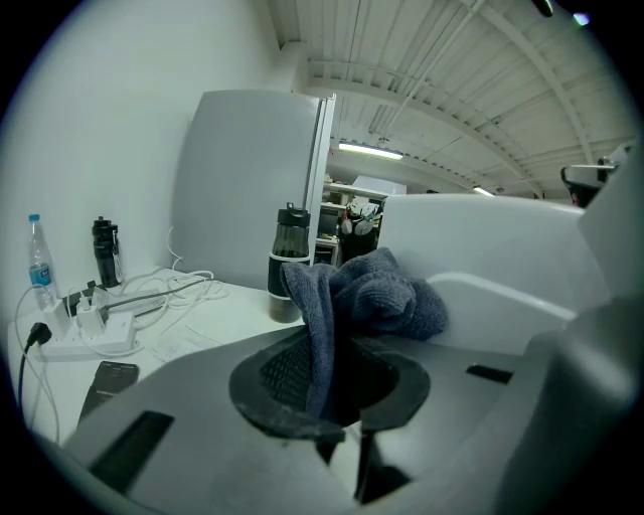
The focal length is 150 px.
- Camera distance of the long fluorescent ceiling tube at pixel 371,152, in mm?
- It's about 2351 mm away.
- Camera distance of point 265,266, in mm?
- It's about 521 mm away.
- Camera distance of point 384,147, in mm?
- It's about 2758 mm away.
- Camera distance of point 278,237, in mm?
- It's about 309 mm away.
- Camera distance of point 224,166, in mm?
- It's about 435 mm away.
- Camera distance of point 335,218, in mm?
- It's about 2998 mm away.
